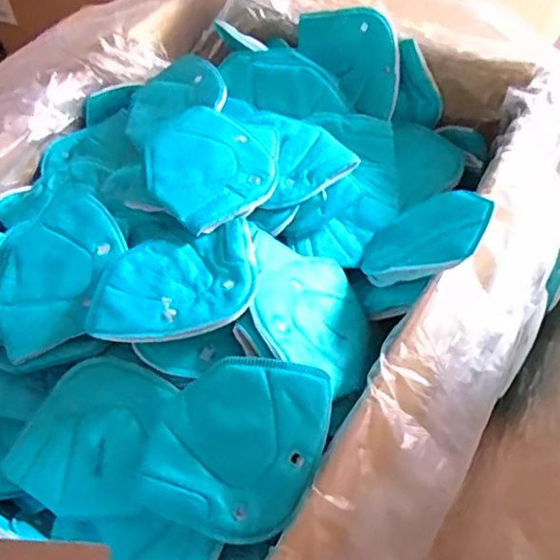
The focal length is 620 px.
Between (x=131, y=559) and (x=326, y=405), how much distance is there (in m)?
0.155

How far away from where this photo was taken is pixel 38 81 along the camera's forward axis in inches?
23.23

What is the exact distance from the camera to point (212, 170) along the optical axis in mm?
501

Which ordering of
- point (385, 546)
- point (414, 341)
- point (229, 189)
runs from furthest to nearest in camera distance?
point (229, 189)
point (414, 341)
point (385, 546)

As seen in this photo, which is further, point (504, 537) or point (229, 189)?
point (229, 189)

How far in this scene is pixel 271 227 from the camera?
0.507m

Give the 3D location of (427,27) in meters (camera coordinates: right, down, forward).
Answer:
(0.144, -0.246, 0.600)

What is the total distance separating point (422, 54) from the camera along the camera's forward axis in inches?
23.49

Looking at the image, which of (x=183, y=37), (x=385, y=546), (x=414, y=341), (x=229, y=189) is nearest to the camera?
(x=385, y=546)

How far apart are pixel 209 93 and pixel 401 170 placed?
0.196 metres

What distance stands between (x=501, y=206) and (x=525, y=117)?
0.098 meters

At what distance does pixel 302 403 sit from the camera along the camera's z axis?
394 mm

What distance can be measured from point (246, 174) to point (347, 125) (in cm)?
13.7

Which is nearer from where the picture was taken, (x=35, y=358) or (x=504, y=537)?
(x=504, y=537)

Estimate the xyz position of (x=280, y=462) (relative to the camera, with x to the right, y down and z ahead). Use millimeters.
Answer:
(0, 115, 389)

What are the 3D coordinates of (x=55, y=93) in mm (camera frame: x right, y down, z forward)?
(-222, -184, 600)

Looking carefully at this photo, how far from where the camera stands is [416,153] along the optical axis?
23.42 inches

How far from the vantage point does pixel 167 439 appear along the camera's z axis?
1.294 ft

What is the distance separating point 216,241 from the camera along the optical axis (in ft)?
1.532

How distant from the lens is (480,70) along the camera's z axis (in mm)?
577

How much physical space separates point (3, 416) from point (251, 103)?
360 millimetres

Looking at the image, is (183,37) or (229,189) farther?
(183,37)

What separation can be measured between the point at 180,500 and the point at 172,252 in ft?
0.586
